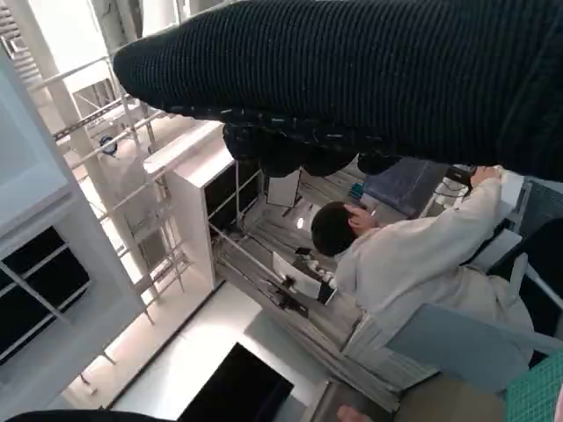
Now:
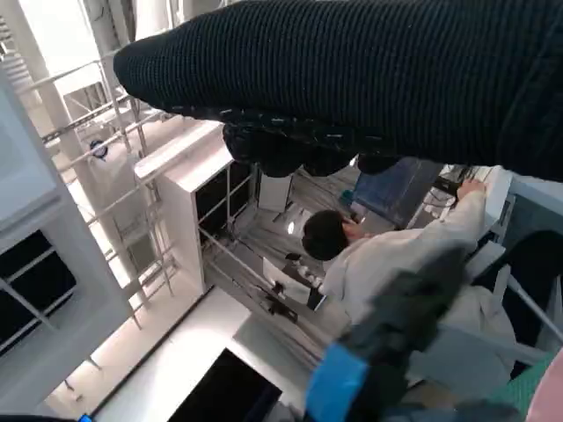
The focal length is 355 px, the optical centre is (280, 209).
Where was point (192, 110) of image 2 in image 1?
on the gripper
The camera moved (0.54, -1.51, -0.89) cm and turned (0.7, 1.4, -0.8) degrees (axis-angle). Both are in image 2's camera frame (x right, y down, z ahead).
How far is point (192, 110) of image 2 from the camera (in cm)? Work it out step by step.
Same point in image 1: it moves with the camera, so can't triangulate
Depth ≈ 8.9 cm
